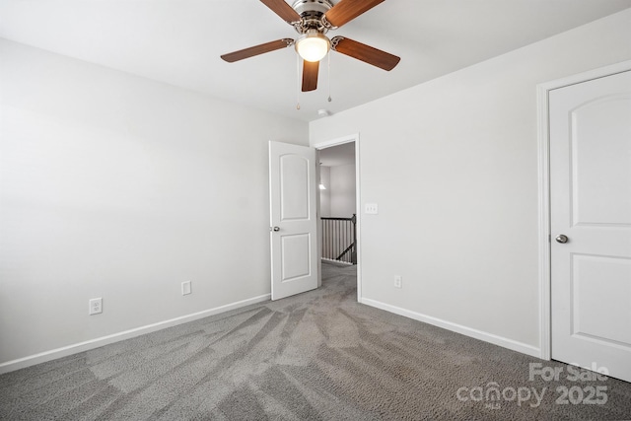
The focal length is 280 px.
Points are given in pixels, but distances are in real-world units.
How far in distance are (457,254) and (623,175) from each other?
1.22m

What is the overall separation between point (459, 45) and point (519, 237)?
1.57 m

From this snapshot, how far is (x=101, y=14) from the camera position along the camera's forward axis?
1.80m

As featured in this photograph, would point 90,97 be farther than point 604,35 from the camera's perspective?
Yes

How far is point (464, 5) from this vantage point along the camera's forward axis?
5.68ft

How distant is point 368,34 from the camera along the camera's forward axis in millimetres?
2010

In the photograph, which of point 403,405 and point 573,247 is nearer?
point 403,405

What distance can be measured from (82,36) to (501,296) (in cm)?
378

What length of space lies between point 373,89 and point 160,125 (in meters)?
2.16

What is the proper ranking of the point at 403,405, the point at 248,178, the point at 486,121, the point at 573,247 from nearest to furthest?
the point at 403,405 < the point at 573,247 < the point at 486,121 < the point at 248,178

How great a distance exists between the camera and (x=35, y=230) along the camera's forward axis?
215 cm

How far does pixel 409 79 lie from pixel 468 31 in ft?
2.51

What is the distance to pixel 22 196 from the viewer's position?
82.7 inches

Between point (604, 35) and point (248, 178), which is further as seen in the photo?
point (248, 178)

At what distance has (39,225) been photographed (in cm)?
217

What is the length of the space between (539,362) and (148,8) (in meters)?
3.61

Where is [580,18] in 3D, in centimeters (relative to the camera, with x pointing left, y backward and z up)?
(-174, -187, 127)

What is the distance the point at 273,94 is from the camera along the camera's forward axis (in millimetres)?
3043

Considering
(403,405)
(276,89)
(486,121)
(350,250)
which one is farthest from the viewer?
(350,250)

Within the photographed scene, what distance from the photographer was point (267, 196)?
11.9ft

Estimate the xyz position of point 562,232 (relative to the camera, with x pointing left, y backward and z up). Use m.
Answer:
(-1.80, -2.07, -0.16)

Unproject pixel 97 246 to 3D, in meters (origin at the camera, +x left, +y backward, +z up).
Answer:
(1.85, -2.41, -0.31)

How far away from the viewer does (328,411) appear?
64.2 inches
